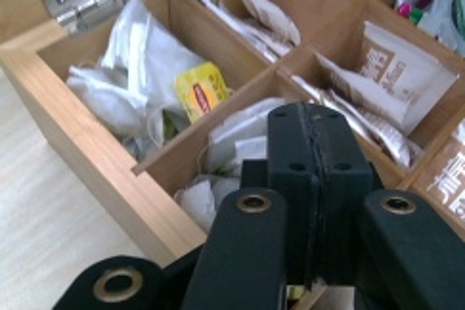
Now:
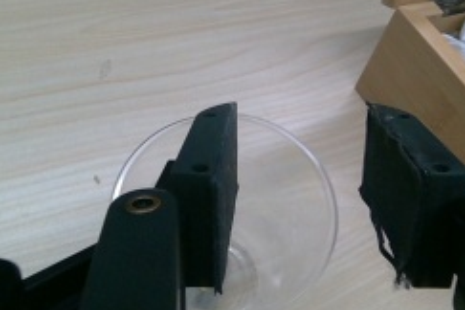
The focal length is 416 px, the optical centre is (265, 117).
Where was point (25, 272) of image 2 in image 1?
out of view
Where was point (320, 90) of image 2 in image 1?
out of view
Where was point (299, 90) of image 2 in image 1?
out of view
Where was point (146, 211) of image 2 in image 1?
on the gripper
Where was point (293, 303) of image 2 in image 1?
out of view
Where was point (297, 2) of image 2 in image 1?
out of view
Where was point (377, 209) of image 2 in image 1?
on the gripper
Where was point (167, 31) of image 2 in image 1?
out of view
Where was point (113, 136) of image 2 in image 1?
out of view
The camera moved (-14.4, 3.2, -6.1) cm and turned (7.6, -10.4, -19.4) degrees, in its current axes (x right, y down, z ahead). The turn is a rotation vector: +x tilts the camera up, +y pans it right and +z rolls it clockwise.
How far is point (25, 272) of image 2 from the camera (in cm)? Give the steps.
In image 1: out of view, so can't triangulate
Depth ~ 19.3 cm
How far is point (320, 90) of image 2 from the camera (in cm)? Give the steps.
In image 1: out of view, so can't triangulate
Depth ~ 29.5 cm
